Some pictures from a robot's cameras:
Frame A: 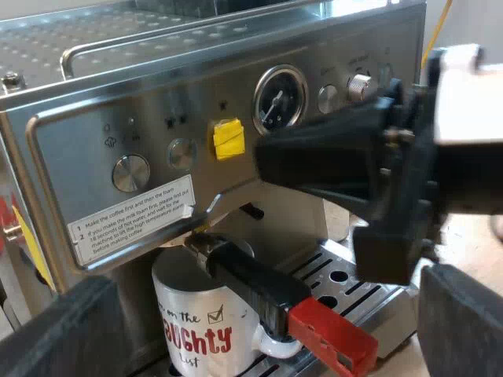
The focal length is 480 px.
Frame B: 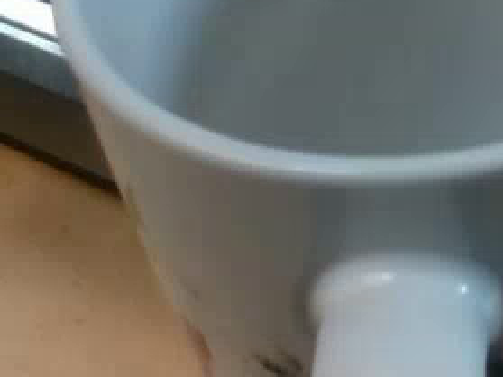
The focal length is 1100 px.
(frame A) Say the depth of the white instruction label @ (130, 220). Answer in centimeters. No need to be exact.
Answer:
25 cm
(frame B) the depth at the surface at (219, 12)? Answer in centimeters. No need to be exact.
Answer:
16 cm
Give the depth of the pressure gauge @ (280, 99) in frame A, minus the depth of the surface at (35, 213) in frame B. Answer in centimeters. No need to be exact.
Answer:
-9 cm
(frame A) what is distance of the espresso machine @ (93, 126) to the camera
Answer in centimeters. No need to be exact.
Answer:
22 cm
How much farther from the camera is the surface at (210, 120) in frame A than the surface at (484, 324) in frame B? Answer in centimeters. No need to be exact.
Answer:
16 cm
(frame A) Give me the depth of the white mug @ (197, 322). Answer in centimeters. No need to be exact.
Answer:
36 cm
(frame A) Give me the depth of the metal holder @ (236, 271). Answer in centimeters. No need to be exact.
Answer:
29 cm
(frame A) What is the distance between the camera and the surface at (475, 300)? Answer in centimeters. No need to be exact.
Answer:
9 cm
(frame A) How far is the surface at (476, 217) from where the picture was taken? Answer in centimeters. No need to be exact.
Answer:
68 cm
